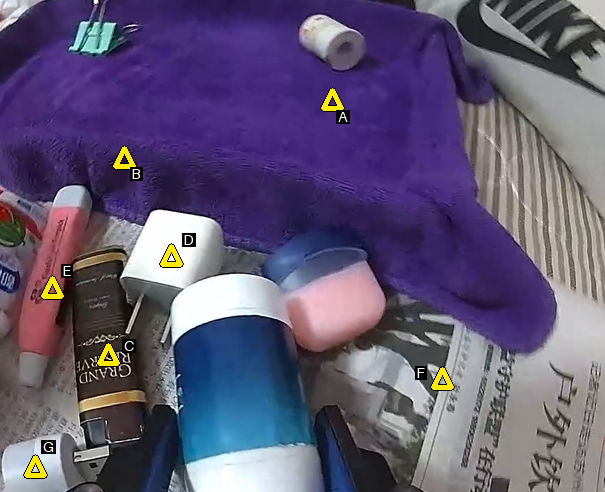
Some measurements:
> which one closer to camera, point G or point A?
Point G
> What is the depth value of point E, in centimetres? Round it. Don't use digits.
Thirteen centimetres
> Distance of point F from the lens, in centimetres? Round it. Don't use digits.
Thirteen centimetres
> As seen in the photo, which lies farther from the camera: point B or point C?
Point B
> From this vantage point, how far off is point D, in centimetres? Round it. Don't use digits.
Twelve centimetres
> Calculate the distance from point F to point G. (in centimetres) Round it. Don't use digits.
Thirteen centimetres
